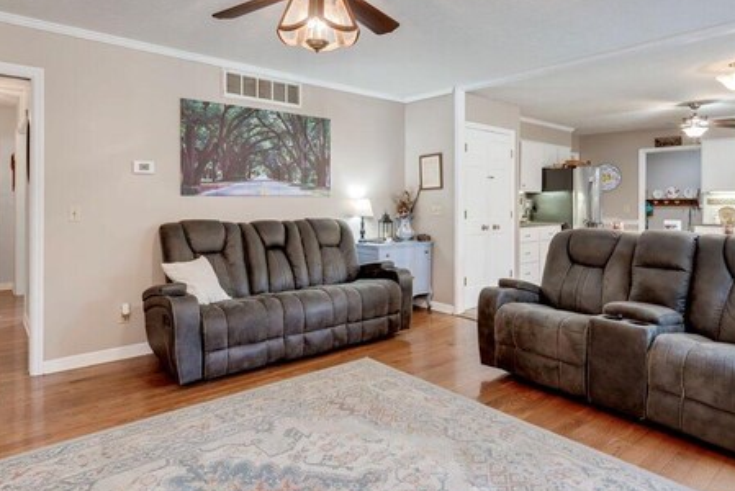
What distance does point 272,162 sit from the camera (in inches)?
182

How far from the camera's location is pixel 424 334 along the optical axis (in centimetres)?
461

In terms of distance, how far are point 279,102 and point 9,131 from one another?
4.61m

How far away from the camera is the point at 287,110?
4702 millimetres

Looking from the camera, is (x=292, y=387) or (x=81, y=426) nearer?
(x=81, y=426)

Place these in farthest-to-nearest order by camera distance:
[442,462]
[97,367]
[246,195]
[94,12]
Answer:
[246,195], [97,367], [94,12], [442,462]

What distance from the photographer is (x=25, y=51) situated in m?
3.29

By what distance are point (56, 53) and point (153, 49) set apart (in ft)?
2.30

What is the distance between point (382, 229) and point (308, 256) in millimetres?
1453

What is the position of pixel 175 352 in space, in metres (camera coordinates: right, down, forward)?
(-1.26, 0.69, 3.19)

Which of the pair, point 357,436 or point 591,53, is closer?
point 357,436

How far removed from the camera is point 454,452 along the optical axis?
249cm

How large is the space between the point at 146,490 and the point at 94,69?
10.0 feet

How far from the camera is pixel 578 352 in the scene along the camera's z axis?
3054mm

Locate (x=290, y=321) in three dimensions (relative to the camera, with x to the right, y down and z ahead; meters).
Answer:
(-0.59, 0.57, 3.69)

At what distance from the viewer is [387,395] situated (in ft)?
10.4

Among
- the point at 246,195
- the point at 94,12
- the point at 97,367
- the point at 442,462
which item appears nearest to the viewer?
the point at 442,462

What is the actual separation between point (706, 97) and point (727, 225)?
5.04 feet

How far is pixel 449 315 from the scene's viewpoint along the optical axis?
17.6ft

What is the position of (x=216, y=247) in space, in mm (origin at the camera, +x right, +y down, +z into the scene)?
(-1277, 10, 4030)

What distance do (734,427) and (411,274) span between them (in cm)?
282

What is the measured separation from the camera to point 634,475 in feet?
7.61

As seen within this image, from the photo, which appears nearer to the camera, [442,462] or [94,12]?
[442,462]
